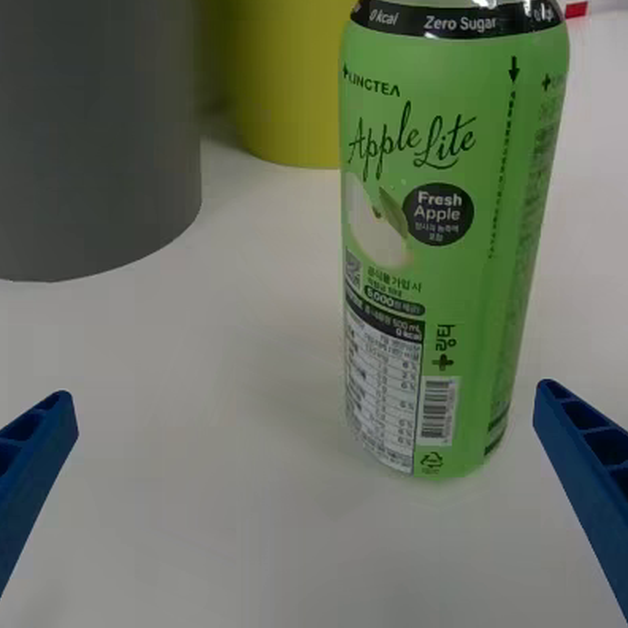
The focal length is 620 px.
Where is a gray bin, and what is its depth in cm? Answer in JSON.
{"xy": [62, 53], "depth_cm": 28.5}
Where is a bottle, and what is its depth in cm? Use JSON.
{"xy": [451, 91], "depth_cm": 15.0}
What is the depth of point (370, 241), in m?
0.184
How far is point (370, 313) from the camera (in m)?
0.198
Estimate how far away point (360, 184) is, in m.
0.178
